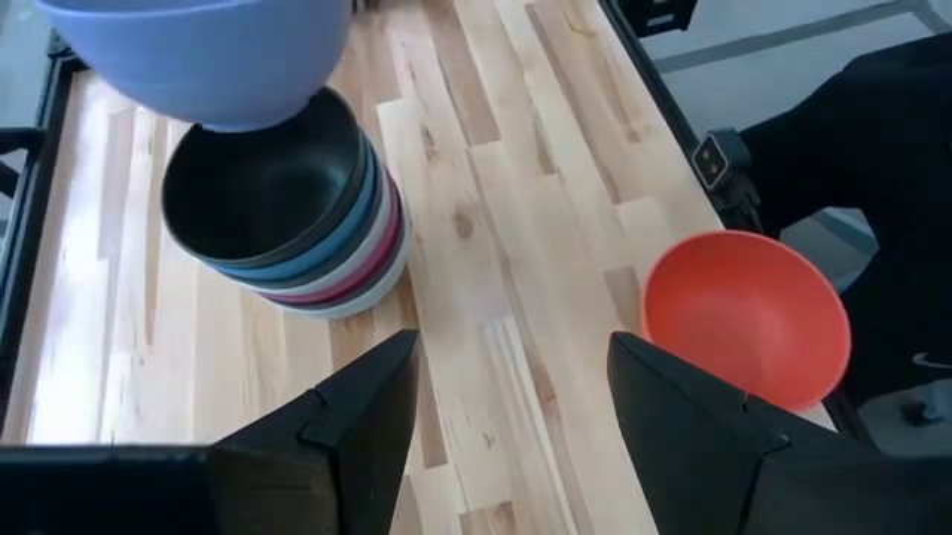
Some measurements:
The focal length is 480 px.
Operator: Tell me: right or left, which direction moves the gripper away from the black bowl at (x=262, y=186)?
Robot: right
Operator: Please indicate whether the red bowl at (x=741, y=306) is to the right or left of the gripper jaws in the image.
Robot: right
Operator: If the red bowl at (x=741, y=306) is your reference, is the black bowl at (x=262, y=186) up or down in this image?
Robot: up
